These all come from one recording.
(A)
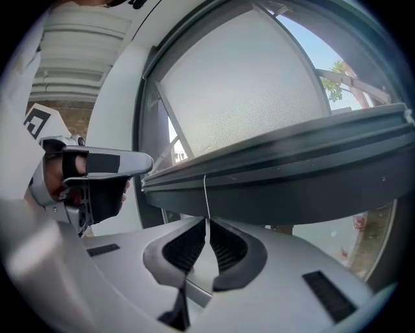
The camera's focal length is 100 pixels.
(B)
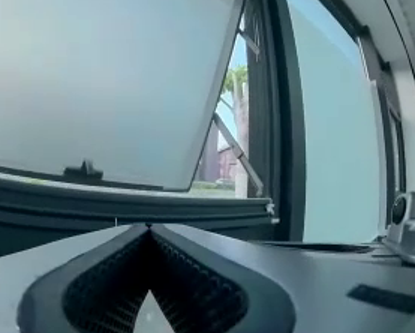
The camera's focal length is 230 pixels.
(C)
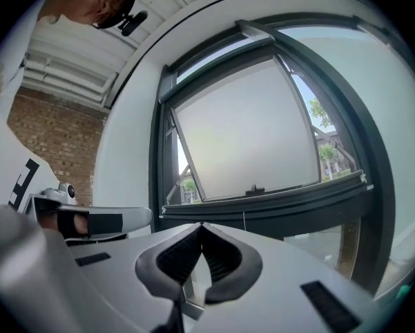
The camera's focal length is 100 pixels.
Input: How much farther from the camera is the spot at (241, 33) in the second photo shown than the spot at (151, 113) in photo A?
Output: 8.4 inches
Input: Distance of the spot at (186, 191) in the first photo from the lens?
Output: about 9.0 inches
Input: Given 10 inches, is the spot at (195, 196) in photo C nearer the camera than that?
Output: no
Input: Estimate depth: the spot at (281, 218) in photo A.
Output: about 4.3 inches
